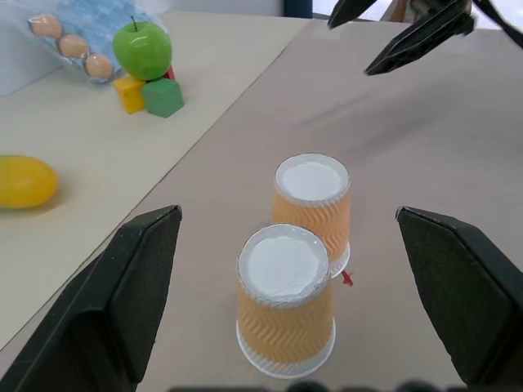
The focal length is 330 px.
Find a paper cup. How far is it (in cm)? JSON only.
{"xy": [311, 200], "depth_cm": 21.3}
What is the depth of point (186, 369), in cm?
21.7
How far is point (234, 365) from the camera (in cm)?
21.6
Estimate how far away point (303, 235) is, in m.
0.188
